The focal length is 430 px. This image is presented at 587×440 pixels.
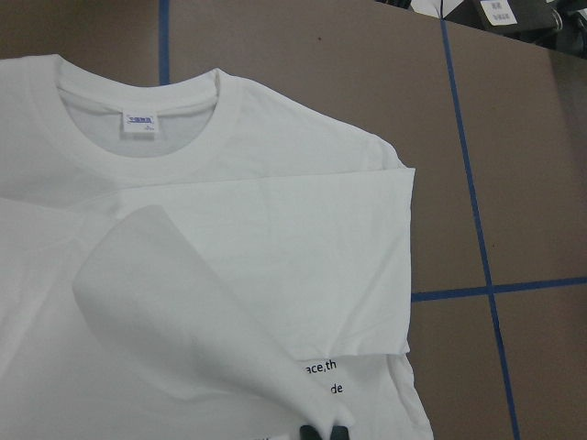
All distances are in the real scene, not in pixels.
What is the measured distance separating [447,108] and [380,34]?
0.136 meters

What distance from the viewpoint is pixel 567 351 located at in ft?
1.889

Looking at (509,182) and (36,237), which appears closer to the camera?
(36,237)

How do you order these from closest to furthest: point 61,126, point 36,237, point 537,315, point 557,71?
1. point 36,237
2. point 61,126
3. point 537,315
4. point 557,71

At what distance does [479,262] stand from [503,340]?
0.327ft

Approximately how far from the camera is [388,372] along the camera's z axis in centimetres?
45.0

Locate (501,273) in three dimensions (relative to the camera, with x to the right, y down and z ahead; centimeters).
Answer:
(27.1, 6.7, 55.8)

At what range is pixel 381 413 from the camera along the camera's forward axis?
431mm

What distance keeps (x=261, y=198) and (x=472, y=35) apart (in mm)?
458

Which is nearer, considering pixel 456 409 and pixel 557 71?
pixel 456 409

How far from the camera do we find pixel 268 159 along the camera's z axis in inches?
17.77

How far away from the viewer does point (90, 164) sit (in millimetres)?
374

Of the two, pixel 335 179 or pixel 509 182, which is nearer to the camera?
pixel 335 179

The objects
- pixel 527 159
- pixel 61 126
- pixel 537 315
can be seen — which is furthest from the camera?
pixel 527 159

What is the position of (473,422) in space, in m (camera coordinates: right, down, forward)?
(0.204, 0.227, 0.483)

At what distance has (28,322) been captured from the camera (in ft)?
1.059

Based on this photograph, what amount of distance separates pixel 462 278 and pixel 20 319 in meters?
0.464

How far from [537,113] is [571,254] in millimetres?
228

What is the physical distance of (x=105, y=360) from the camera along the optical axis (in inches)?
13.31

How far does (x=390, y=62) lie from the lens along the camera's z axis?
562mm

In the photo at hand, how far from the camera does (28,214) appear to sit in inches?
13.50

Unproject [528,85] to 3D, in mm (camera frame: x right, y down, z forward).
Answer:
(377, -220, 683)

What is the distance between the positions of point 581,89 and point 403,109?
425 millimetres
